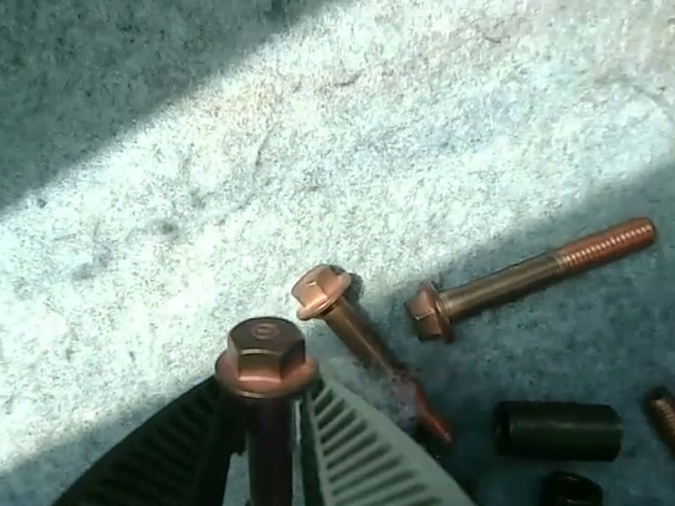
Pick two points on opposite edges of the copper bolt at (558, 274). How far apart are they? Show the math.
True span ≈ 7.1 cm
Edge pixels: (410, 319), (639, 250)
Span in the image = √((639 − 410)² + (319 − 250)²) = 239 px
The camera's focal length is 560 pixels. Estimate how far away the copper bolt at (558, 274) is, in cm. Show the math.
Distance from the camera = focal length × true span / span in the image = 560 × 7.1 / 239 = 16.6 cm
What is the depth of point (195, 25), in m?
0.17
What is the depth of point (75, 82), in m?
0.18
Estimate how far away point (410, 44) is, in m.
0.17
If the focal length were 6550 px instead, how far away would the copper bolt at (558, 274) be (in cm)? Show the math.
Distance from the camera = focal length × true span / span in the image = 6550 × 7.1 / 239 = 194.6 cm
